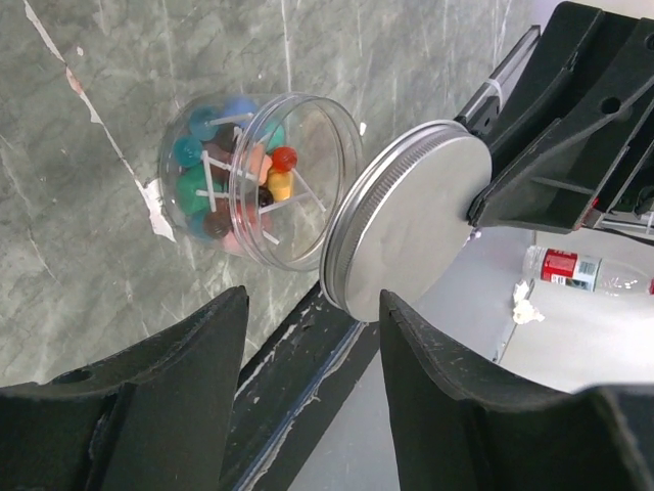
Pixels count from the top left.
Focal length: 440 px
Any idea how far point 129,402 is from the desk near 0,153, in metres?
0.140 metres
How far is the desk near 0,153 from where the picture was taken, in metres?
0.158 metres
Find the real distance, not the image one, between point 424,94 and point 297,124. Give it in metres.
0.174 metres
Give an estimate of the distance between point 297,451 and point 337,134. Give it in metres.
0.241 metres
